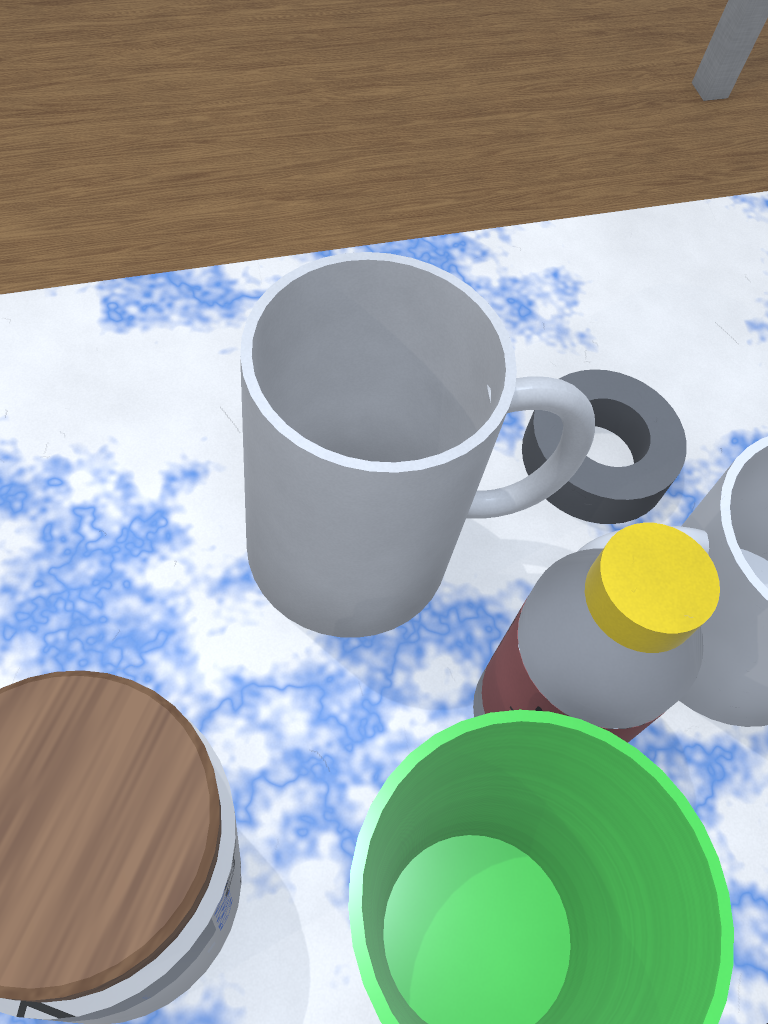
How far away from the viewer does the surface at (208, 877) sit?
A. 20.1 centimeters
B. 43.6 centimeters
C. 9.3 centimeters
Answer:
A
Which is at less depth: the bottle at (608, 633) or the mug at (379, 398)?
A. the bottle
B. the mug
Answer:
A
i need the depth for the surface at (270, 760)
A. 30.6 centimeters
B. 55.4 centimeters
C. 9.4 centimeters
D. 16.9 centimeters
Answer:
A
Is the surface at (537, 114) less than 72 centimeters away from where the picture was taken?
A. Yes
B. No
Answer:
B
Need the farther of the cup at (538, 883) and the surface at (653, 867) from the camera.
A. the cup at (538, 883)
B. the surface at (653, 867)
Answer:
A
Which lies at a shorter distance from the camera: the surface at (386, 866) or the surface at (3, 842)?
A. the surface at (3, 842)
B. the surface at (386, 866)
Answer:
A
